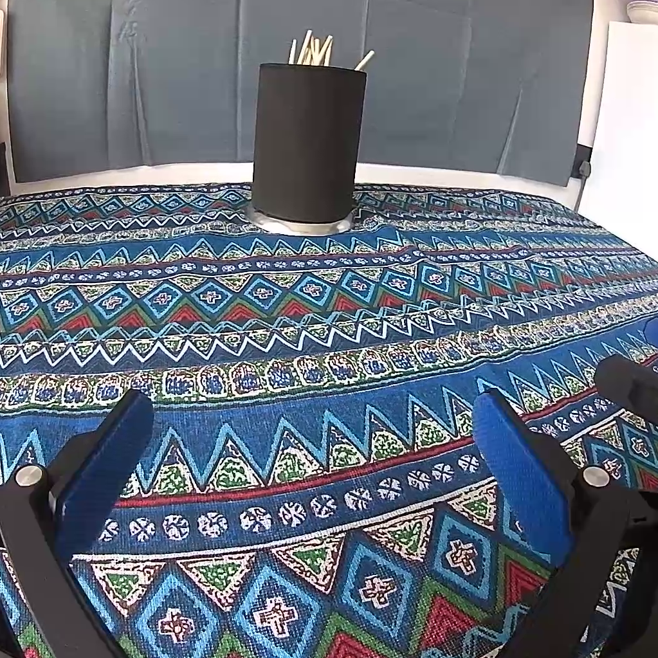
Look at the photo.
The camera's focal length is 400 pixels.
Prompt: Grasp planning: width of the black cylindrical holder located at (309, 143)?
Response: 4.0 inches

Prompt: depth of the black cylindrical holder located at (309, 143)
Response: 13.8 inches

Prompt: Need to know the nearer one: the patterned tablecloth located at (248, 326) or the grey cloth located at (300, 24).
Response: the patterned tablecloth

